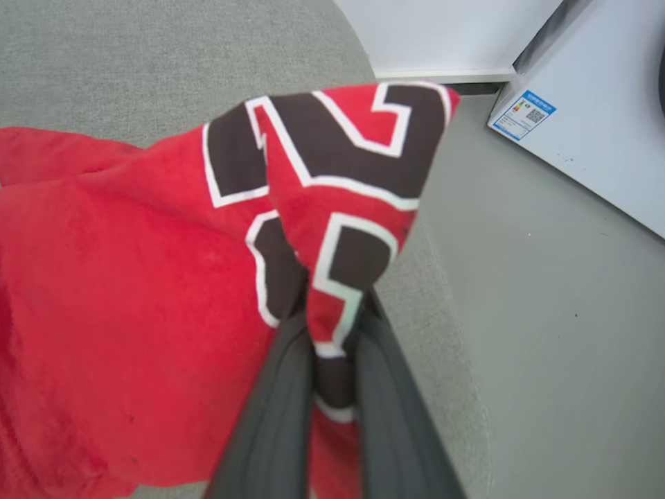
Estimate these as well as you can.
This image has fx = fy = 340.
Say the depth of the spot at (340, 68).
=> Somewhere near 28.8 centimetres.
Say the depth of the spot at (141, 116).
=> Somewhere near 21.6 centimetres.
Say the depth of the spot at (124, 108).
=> Somewhere near 21.5 centimetres.
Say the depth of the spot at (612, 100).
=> Somewhere near 59.8 centimetres.
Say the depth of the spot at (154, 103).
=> Somewhere near 22.2 centimetres.
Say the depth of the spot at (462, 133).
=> Somewhere near 80.5 centimetres.
